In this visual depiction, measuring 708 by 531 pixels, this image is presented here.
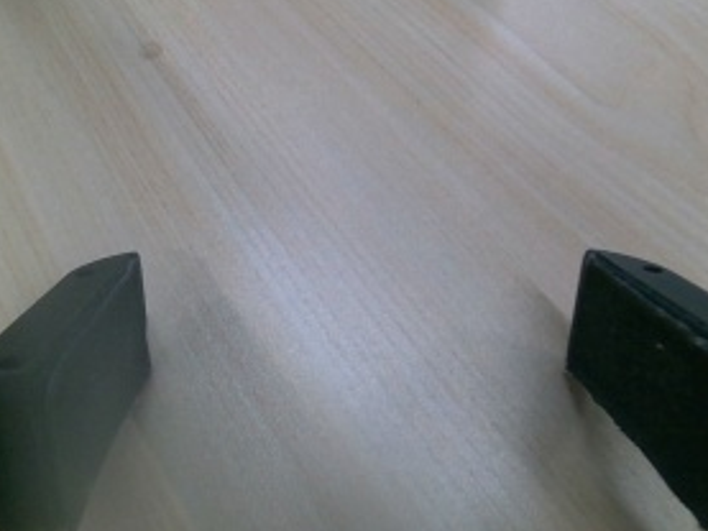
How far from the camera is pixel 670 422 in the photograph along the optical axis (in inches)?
2.86

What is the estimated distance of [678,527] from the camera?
0.094 metres

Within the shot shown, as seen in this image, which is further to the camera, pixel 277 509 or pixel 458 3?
pixel 458 3

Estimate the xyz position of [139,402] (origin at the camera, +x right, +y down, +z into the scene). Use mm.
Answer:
(-39, 25, 98)

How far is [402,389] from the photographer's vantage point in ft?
0.335

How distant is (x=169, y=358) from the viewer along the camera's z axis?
4.00 inches

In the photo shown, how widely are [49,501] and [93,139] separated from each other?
0.089 m

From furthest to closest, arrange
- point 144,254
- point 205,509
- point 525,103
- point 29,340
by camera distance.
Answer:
point 525,103, point 144,254, point 205,509, point 29,340

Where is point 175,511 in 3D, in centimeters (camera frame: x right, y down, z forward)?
(-3.0, 4.1, 9.0)

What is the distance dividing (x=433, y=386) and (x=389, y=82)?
7.4 cm

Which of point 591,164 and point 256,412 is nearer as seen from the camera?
point 256,412

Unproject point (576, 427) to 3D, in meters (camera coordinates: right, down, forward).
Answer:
(0.038, 0.028, 0.101)

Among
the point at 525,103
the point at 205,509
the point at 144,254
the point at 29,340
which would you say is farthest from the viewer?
the point at 525,103

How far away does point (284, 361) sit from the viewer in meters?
0.103

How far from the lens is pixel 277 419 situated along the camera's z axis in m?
0.098

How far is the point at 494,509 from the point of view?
3.70 inches

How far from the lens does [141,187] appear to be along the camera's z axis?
4.66 inches

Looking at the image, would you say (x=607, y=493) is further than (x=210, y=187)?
No

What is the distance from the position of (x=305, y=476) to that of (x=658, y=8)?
0.485 feet

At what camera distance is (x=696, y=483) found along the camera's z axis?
69mm

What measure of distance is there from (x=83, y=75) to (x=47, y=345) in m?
0.098
